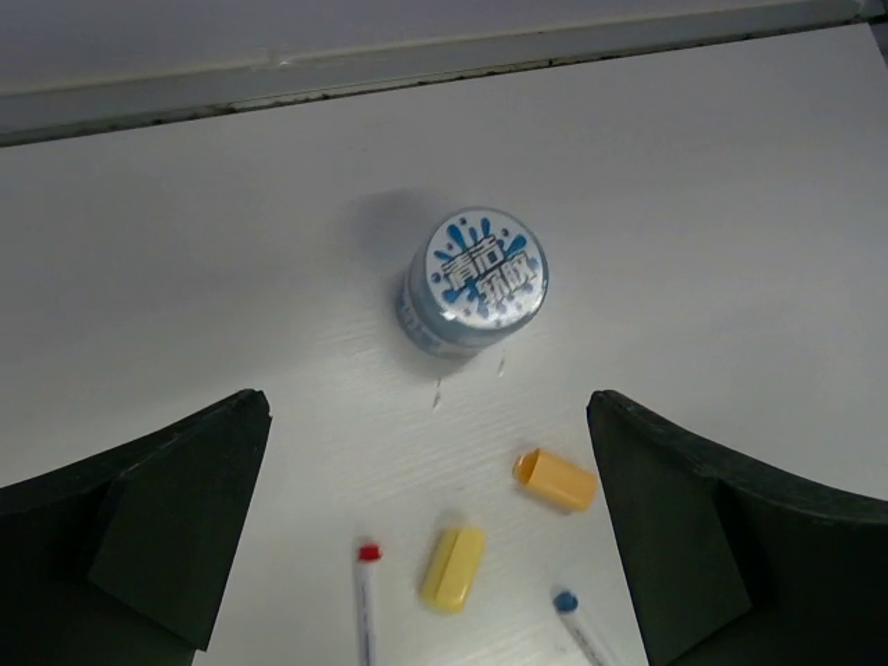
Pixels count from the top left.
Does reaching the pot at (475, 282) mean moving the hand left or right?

right

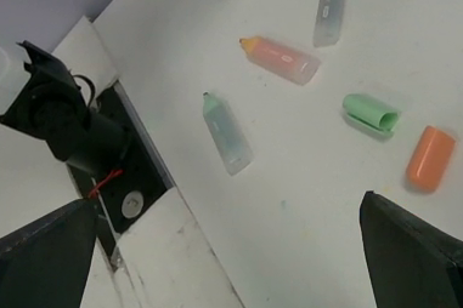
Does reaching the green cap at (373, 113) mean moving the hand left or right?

right

